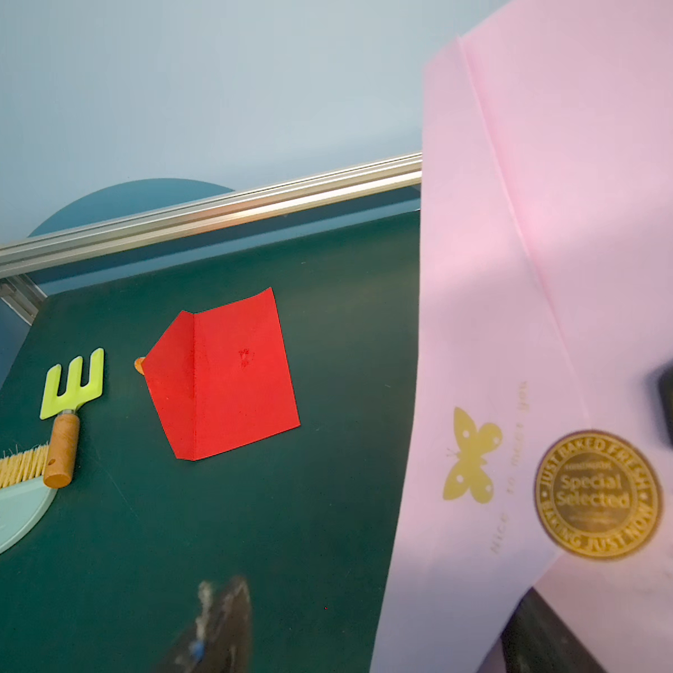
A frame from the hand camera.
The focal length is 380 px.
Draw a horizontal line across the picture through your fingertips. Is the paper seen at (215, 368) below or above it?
above
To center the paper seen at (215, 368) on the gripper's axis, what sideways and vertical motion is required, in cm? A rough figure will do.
19 centimeters to the left and 11 centimeters down
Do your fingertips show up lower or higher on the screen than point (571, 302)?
lower
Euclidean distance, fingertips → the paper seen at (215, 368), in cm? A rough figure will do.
40 centimeters
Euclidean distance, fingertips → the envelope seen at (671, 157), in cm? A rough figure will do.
11 centimeters
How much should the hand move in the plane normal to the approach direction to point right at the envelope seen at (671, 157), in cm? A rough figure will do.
6 centimeters to the right and 9 centimeters up
